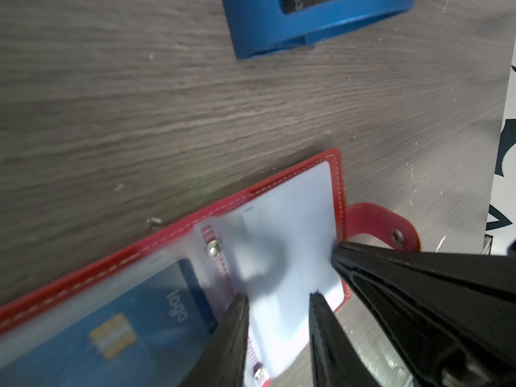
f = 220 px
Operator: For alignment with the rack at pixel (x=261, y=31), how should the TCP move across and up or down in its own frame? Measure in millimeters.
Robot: left by 3; up by 97
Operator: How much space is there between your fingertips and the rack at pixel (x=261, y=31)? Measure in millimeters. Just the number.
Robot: 100
